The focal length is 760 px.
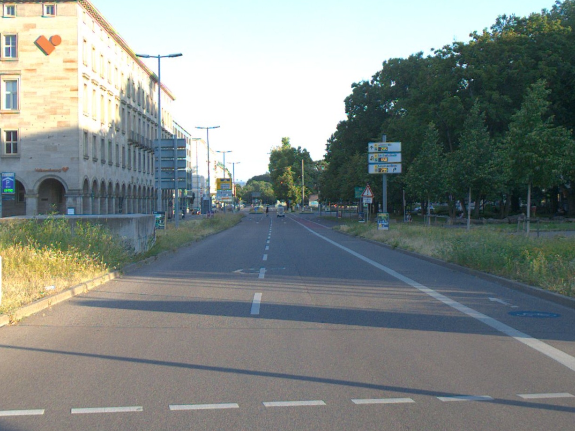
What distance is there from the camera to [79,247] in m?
17.7

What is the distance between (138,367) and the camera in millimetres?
7231

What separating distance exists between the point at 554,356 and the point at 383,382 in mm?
2451

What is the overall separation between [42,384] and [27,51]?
66055mm

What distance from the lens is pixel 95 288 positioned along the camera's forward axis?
1382cm

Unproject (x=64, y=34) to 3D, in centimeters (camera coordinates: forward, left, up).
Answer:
(6721, 2007, 1549)

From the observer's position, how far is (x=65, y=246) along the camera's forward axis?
18098mm

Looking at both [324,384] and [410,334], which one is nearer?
[324,384]

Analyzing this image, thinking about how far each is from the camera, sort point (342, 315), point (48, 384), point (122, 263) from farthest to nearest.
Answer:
1. point (122, 263)
2. point (342, 315)
3. point (48, 384)

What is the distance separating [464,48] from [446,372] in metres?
56.9

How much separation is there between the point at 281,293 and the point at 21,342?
6261 millimetres

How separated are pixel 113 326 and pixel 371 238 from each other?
2939cm

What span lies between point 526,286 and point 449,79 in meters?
55.3

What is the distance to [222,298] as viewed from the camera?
13456 millimetres

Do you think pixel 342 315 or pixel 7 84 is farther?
pixel 7 84

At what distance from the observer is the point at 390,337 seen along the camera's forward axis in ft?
30.5

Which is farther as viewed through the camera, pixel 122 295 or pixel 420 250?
pixel 420 250

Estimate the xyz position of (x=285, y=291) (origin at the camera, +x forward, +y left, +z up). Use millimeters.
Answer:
(14725, 49, -1403)

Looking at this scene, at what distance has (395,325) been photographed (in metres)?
10.3

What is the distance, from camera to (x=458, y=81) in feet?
222

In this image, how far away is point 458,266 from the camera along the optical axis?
66.7ft

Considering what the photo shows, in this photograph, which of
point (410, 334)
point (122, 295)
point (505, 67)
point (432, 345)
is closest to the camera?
point (432, 345)

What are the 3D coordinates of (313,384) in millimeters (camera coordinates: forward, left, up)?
(6733, -227, -1419)
